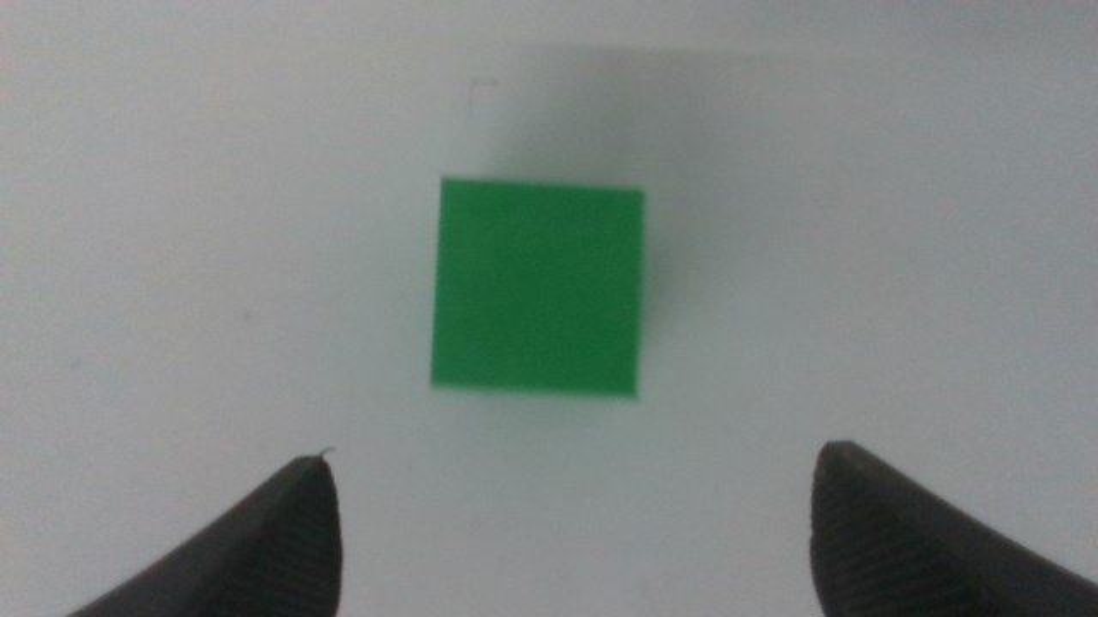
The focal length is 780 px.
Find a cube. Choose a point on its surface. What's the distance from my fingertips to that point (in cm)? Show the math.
Where the fingertips would meet: at (574, 511), depth ≈ 11.9 cm
Cube: at (541, 285), depth ≈ 18.1 cm
Forward = object depth - fingertip depth = 18.1 - 11.9 = 6.2 cm
Right of the fingertips ≈ -0.6 cm
Down from the fingertips ≈ -3.7 cm
Total distance = sqrt(forward^2 + right^2 + down^2) = sqrt(6.2^2 + (-0.6)^2 + (-3.7)^2) = 7.2 cm
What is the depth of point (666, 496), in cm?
23.4
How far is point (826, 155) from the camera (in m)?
0.242
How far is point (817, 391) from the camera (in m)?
0.237
